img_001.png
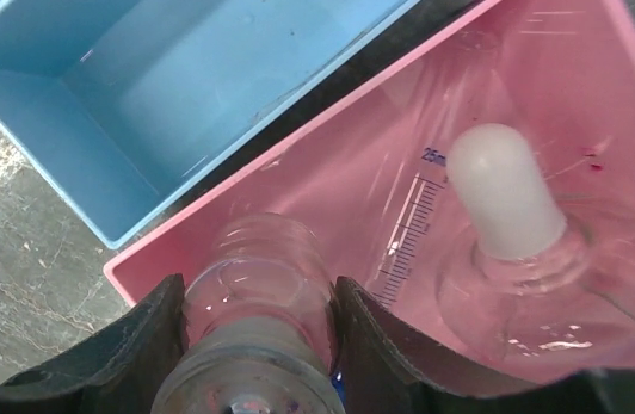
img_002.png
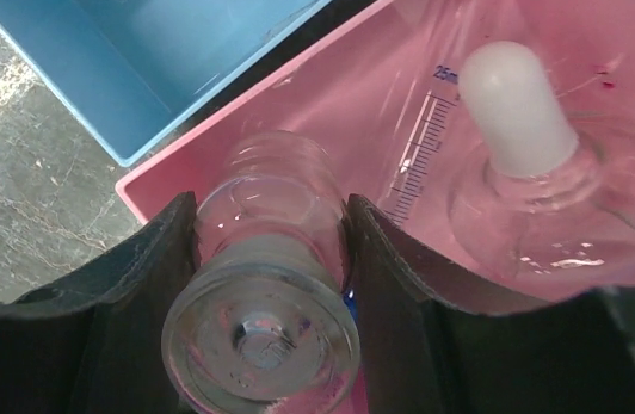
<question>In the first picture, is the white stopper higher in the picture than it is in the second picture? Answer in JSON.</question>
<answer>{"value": "no"}</answer>
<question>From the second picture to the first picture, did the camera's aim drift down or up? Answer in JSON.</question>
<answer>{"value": "up"}</answer>
